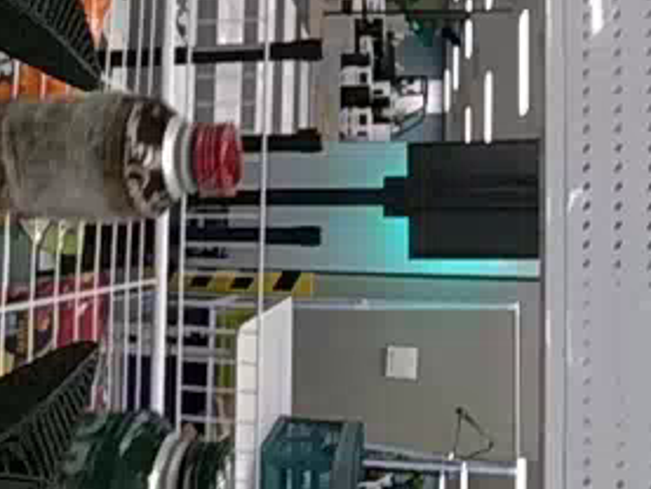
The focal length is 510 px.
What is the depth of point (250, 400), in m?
1.218
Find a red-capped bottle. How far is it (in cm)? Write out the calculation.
Location: (66, 156)
Edges: (109, 92), (109, 219)
Size in pixels = 219 - 92 = 127 px
Real size ≈ 6.6 cm
Distance = focal length · real size / size in pixels = 510 · 6.6 / 127 = 26.5 cm
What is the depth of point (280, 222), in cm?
221.0
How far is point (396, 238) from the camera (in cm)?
211.6
